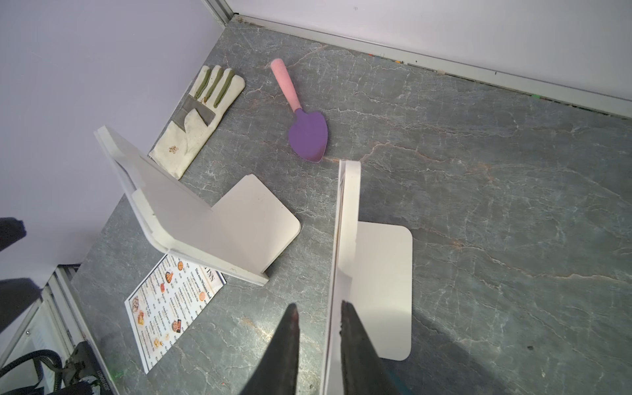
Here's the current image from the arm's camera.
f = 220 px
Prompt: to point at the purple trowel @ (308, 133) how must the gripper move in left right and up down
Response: Left 19 millimetres; up 2 millimetres.

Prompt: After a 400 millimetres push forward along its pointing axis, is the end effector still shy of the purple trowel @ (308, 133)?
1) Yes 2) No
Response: 2

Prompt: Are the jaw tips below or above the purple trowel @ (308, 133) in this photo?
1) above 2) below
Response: 2

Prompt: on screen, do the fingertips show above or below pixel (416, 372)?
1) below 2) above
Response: 2

